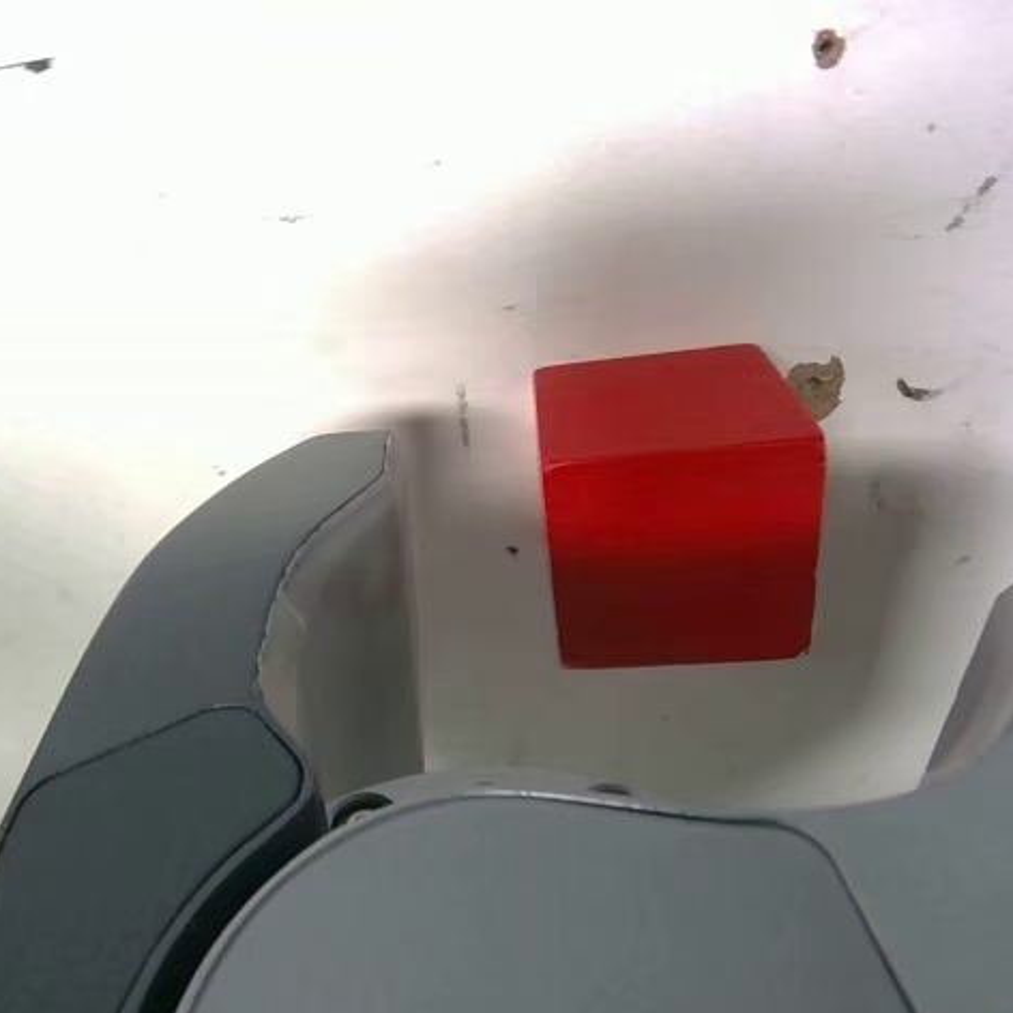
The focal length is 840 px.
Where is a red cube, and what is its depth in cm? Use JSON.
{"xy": [681, 505], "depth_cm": 12.3}
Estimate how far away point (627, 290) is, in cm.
14.8
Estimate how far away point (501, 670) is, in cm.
19.3
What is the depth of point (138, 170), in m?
0.147
